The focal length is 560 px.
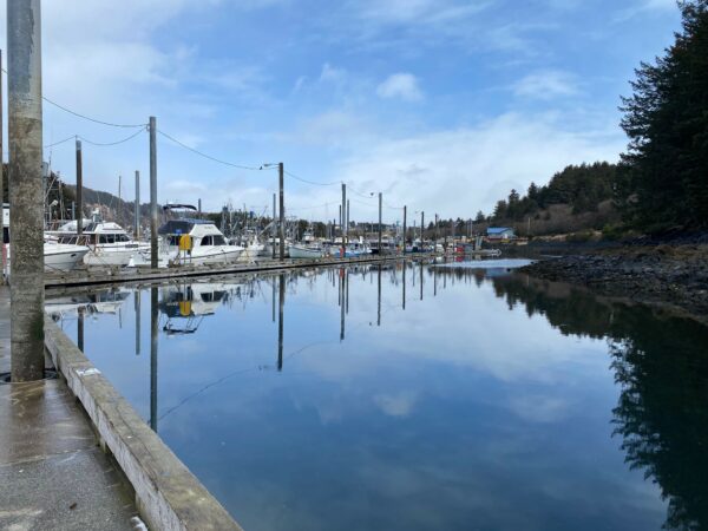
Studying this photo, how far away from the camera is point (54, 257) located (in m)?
26.9

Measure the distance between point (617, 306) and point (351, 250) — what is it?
57.2 metres

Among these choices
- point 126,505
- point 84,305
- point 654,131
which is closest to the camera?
point 126,505

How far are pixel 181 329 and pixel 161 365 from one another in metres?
4.24

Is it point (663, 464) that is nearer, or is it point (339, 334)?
point (663, 464)

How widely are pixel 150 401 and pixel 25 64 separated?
459 centimetres

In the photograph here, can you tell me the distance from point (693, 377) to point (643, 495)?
544 centimetres

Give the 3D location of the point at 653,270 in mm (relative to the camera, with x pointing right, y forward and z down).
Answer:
(16301, 30453, 289)

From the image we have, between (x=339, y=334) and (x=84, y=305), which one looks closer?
(x=339, y=334)

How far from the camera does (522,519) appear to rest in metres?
4.87

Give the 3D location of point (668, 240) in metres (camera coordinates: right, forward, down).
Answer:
(24.78, 44.03, -2.00)

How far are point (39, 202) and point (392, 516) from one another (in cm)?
494

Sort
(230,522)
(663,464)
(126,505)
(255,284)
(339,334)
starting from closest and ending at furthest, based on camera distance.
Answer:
(230,522) < (126,505) < (663,464) < (339,334) < (255,284)

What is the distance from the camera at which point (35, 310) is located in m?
6.26

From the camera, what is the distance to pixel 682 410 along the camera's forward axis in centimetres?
795

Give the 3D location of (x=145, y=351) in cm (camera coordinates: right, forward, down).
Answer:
(-431, 1155, 177)

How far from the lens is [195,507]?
313cm

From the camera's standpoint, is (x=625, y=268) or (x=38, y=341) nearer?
(x=38, y=341)

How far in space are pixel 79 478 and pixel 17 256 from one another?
2997mm

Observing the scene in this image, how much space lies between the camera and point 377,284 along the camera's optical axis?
31.9 meters

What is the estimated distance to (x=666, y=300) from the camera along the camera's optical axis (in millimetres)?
22000

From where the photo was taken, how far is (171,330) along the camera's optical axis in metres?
14.2

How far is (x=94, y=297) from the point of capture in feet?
66.6
